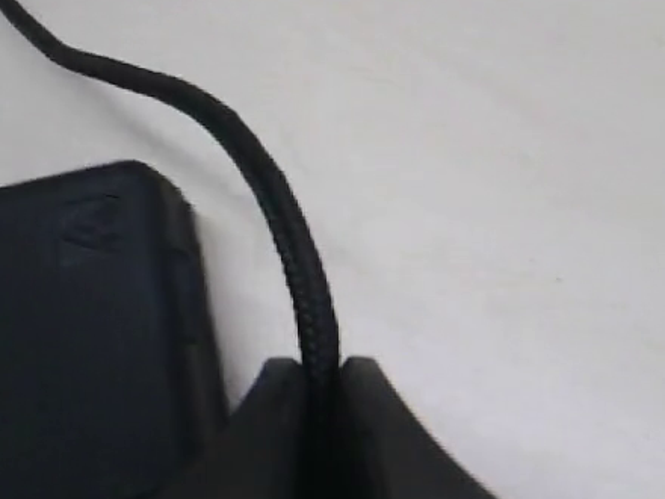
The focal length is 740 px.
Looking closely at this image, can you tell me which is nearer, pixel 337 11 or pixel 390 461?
pixel 390 461

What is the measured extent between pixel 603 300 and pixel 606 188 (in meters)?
0.044

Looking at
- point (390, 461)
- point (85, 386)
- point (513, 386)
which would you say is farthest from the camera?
point (513, 386)

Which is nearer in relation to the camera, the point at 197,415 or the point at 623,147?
the point at 197,415

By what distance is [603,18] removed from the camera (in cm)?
30.9

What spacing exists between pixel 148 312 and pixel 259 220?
0.083 m

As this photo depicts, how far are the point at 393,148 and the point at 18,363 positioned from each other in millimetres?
158

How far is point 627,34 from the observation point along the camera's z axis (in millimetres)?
307

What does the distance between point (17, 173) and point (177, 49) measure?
0.259 feet

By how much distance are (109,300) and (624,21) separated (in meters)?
0.234

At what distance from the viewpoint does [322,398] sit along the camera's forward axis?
12.9 cm

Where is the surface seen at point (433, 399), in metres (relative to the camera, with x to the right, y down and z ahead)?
(0.036, 0.053, 0.267)

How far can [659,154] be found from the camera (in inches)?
11.61

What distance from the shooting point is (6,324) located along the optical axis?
202 mm

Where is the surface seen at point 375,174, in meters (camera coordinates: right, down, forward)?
(0.017, -0.029, 0.287)

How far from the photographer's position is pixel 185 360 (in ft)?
0.675

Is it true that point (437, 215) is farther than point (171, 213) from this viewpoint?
Yes

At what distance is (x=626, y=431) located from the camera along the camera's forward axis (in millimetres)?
268

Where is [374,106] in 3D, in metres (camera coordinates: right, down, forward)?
(0.016, -0.056, 0.294)

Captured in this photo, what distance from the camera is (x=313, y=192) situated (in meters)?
0.284

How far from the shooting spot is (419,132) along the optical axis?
0.292m

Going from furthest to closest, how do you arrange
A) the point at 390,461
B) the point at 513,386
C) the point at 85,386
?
1. the point at 513,386
2. the point at 85,386
3. the point at 390,461

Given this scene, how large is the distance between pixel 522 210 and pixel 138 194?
147 mm
